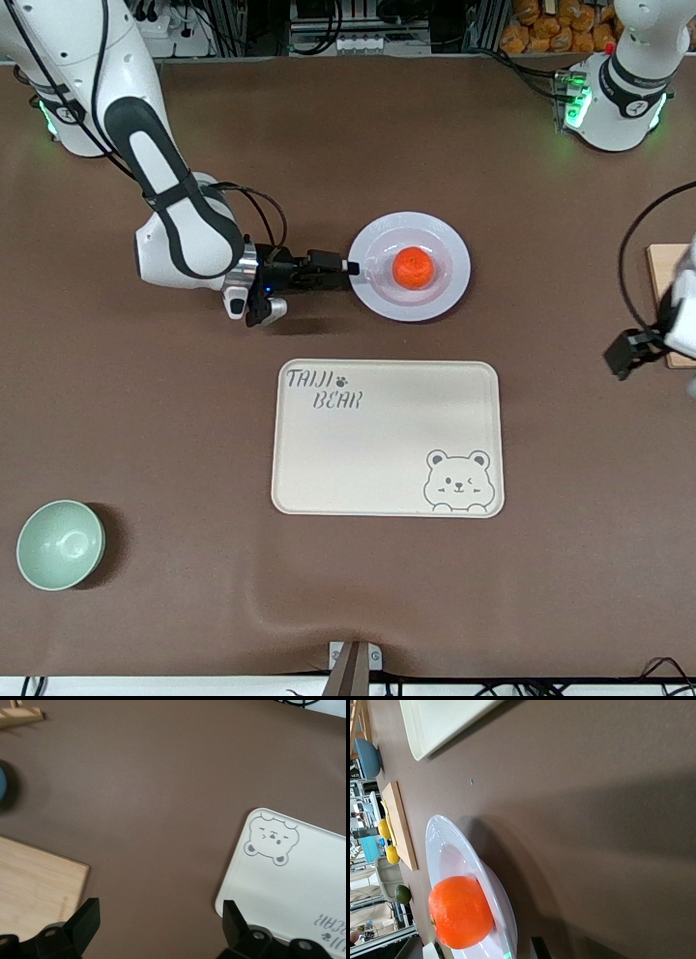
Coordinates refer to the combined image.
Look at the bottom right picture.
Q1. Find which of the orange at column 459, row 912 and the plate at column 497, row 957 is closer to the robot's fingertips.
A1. orange

